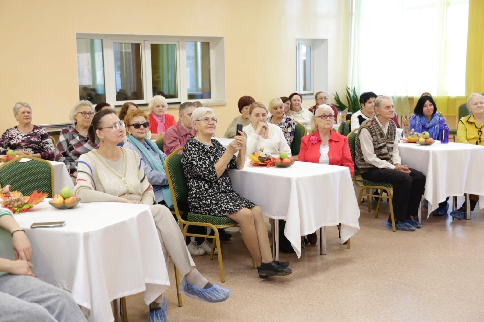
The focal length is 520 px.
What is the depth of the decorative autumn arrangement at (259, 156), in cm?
410.9
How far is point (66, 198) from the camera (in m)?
2.662
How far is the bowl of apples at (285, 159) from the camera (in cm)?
397.5
